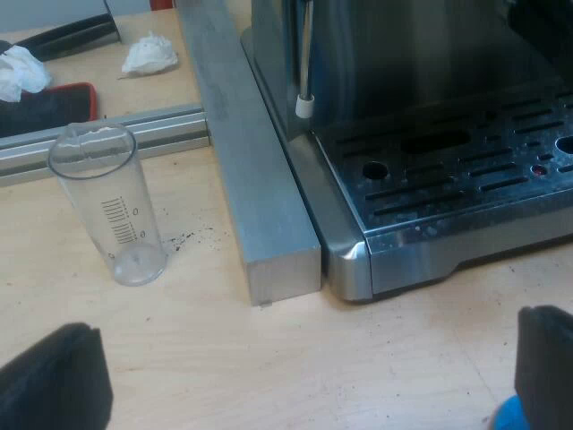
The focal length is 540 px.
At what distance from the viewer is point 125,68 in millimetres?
564

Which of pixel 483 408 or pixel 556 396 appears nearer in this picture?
pixel 556 396

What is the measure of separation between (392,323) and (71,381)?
29.1 cm

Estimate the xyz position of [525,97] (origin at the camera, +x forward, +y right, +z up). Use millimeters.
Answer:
(450, 191, 108)

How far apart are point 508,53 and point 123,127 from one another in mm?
302

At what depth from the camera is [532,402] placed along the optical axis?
4.37 inches

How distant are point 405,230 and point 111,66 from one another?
39.7 cm

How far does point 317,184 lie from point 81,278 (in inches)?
7.39

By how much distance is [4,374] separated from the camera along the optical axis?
3.69 inches

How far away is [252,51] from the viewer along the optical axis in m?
0.51

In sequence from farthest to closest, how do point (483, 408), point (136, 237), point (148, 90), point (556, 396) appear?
point (148, 90) → point (136, 237) → point (483, 408) → point (556, 396)

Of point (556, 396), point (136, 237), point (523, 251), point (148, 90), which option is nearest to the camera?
point (556, 396)

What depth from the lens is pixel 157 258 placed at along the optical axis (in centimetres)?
39.5

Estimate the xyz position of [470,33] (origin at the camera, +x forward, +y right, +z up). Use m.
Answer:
(0.411, 0.133, 0.147)

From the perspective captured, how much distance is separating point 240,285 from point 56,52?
1.241 feet

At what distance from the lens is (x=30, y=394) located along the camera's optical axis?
0.303ft

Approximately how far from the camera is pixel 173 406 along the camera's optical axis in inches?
13.30

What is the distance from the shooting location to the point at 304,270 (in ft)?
1.22

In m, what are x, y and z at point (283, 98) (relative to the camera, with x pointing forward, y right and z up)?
(0.423, -0.008, 0.101)

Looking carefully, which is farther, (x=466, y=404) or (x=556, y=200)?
(x=556, y=200)

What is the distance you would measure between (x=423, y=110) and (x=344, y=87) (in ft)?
0.25

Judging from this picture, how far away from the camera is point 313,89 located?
400mm

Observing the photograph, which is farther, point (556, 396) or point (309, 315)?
point (309, 315)
